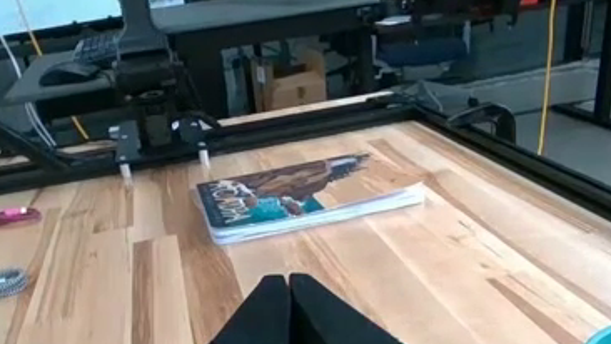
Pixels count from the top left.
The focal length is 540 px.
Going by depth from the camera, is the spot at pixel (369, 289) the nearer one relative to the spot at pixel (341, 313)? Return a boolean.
false
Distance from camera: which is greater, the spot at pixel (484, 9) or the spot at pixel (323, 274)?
the spot at pixel (484, 9)
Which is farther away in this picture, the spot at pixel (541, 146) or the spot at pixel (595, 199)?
the spot at pixel (541, 146)
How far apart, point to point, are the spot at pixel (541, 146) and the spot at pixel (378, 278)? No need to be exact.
106 in
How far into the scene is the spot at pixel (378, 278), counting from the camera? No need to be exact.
17 in
